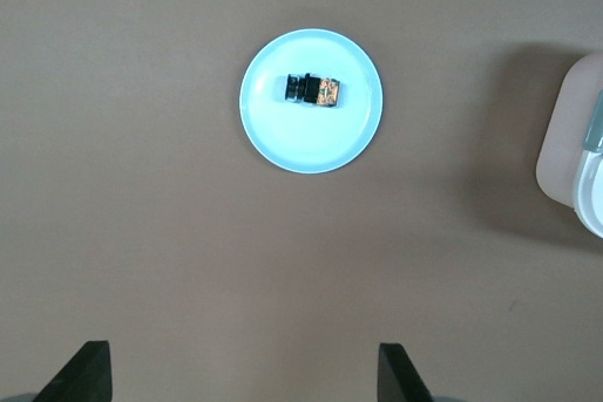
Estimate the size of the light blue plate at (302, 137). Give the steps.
Actual span ~ 18.5 cm
Edges: (310, 29), (310, 172)
Apparent span = 172 - 29 = 143 px
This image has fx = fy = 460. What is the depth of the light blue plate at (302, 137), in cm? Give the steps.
Distance = focal length * actual span / apparent span = 460 * 18.5 / 143 = 59.5 cm
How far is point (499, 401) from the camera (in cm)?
68.6
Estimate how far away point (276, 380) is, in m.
0.693
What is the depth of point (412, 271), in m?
0.652
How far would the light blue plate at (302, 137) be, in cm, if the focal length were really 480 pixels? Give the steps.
Distance = focal length * actual span / apparent span = 480 * 18.5 / 143 = 62.1 cm
